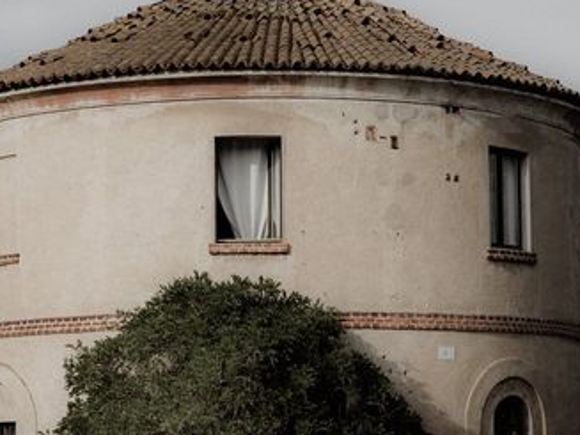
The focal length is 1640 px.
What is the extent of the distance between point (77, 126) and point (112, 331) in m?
3.05

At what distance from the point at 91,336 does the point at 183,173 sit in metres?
2.63

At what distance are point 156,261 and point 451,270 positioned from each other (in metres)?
4.21

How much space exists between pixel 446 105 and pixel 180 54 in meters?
3.88

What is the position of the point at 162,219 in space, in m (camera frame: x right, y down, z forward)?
(-1.79, 0.02, 22.99)

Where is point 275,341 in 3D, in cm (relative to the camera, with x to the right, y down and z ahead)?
(-18, 156, 2065)

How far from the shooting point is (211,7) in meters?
25.8

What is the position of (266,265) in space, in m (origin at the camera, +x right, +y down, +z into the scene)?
(-0.32, 0.67, 22.83)

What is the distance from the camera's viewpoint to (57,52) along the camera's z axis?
25.8 metres

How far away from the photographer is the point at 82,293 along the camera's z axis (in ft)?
76.0

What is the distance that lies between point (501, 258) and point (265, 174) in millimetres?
3712

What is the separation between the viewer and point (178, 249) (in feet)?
75.0

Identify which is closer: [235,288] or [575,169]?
[235,288]

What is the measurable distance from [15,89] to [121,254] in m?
2.99

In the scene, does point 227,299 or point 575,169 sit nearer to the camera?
point 227,299

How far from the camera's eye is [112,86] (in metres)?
23.3

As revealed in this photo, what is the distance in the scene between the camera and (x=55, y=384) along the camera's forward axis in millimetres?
23148

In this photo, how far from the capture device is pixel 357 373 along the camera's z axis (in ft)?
69.9

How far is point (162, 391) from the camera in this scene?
20741mm

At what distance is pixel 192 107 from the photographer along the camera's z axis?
2310 cm
